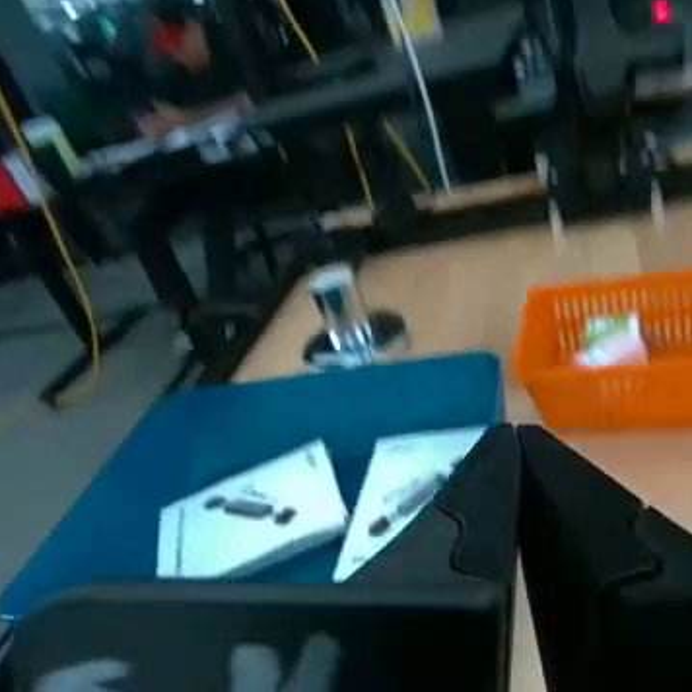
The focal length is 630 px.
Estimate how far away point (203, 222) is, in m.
2.521
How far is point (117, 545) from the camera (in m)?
0.390
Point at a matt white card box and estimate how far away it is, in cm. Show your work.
Location: (267, 514)
Endpoints: (157, 560), (337, 485)
Apparent size = √((337 − 157)² + (560 − 485)²) = 195 px
Actual size ≈ 11.8 cm
Distance from the camera = focal length × actual size ÷ apparent size = 630 × 11.8 ÷ 195 = 38.1 cm
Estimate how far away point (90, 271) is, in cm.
383.6
